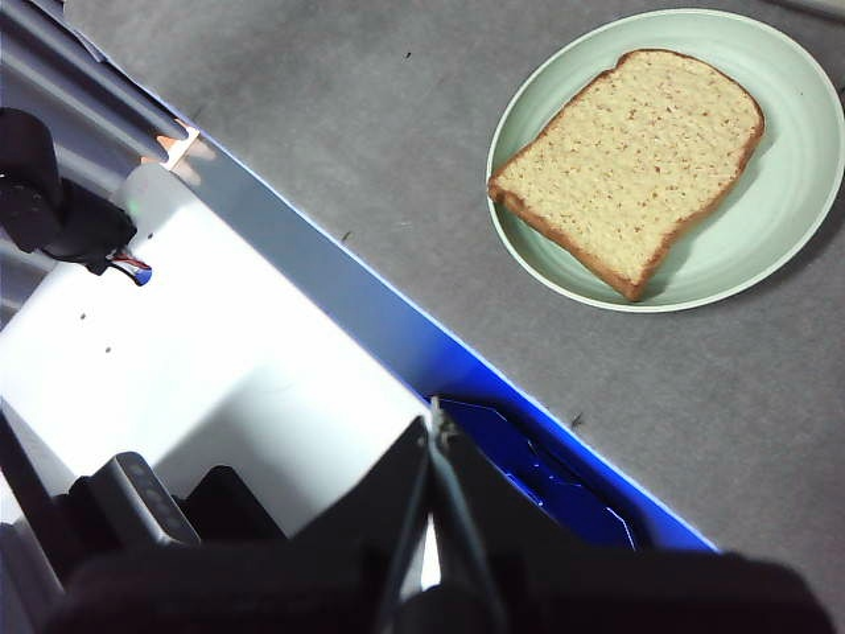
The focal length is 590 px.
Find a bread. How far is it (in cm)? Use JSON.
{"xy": [650, 145], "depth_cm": 35.5}
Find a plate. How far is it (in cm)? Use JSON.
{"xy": [779, 204], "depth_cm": 33.7}
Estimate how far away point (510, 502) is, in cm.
9.1
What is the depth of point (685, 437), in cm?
32.5
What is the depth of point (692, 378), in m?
0.33
